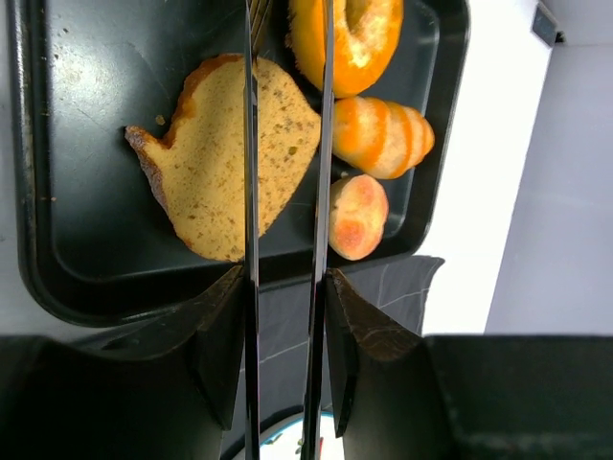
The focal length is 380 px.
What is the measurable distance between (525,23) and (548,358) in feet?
1.97

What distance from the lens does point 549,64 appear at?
2.094 ft

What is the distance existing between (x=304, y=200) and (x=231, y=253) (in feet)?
0.27

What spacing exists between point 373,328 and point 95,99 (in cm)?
16.1

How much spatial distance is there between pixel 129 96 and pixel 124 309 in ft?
0.34

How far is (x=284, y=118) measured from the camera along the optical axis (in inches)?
8.66

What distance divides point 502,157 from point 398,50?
0.32 metres

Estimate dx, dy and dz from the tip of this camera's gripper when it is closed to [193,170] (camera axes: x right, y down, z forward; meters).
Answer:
(-0.047, -0.048, 0.038)

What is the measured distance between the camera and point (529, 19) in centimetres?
48.8

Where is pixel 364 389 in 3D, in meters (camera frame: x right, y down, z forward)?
(0.011, 0.025, 0.061)

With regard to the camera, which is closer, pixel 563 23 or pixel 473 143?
pixel 473 143

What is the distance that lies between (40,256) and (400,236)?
308mm

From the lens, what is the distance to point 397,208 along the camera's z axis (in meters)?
0.38

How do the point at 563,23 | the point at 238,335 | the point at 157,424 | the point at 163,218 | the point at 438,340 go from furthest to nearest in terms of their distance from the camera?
the point at 563,23 → the point at 163,218 → the point at 238,335 → the point at 157,424 → the point at 438,340

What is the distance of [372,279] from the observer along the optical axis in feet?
1.22

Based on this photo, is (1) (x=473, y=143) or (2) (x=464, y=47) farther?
(1) (x=473, y=143)

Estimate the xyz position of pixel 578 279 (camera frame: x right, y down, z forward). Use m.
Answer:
(0.482, 0.079, 0.642)

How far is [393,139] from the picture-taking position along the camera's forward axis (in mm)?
273

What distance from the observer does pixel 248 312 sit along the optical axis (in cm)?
13.8

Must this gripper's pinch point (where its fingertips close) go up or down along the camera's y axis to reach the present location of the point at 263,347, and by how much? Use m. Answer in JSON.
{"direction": "down", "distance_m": 0.070}

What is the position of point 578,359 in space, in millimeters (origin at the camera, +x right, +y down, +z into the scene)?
(24, 11, 32)

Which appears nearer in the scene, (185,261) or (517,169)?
(185,261)

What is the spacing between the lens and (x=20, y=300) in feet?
0.56

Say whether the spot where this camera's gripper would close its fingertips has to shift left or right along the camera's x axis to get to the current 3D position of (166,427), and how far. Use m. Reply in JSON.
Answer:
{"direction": "left", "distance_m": 0.018}

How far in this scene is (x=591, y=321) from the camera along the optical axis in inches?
25.08

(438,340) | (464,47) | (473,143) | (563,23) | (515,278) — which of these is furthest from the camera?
(515,278)

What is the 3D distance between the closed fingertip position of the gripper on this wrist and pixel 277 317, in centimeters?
14.9
